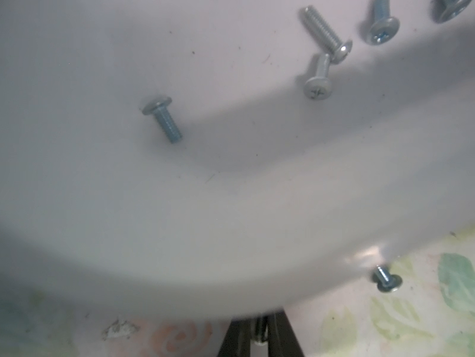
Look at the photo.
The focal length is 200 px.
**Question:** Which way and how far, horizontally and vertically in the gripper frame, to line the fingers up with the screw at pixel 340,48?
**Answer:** right by 4 cm; up by 10 cm

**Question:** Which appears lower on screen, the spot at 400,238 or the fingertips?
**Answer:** the fingertips

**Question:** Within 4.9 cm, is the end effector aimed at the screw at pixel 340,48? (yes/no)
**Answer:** no

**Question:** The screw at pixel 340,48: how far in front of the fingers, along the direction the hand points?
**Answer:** 4 cm

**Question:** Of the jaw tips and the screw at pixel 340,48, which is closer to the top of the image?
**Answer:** the screw at pixel 340,48

